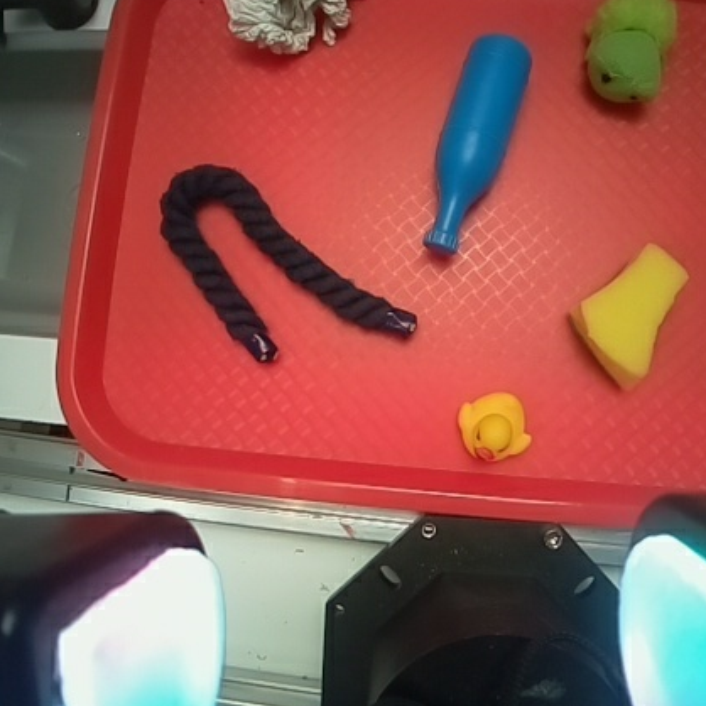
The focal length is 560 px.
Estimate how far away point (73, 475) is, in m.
0.29
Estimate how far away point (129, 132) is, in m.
0.30
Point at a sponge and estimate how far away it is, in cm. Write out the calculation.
Position in the image: (630, 316)
Edges: (592, 357), (686, 276)
Size in pixels = √((686 - 592)² + (357 - 276)²) = 124 px
Real size ≈ 6.2 cm
Distance = focal length × real size / size in pixels = 560 × 6.2 / 124 = 28.0 cm
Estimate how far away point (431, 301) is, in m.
0.29
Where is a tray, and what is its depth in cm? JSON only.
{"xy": [144, 424], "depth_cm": 28.6}
